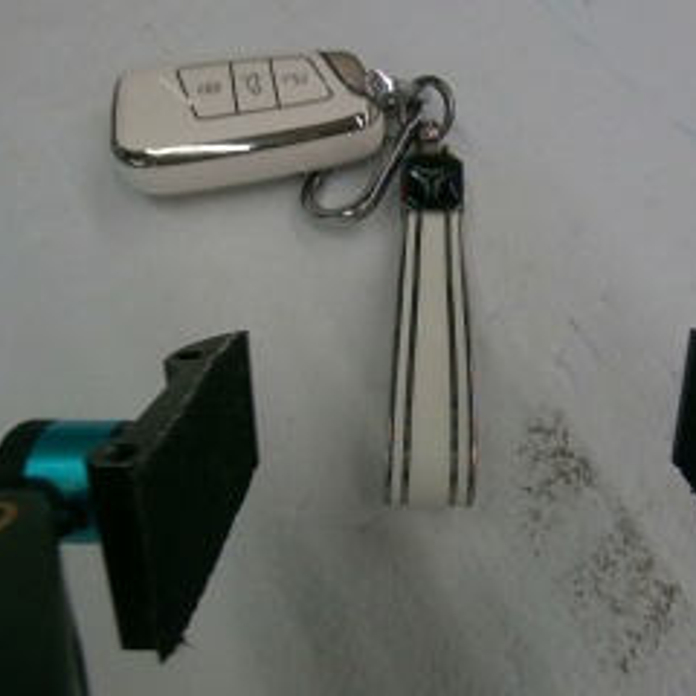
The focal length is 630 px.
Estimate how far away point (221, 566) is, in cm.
13.1
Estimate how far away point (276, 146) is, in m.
0.15
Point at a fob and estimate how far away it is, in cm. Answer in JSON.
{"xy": [230, 123], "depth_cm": 15.2}
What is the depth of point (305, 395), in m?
0.15
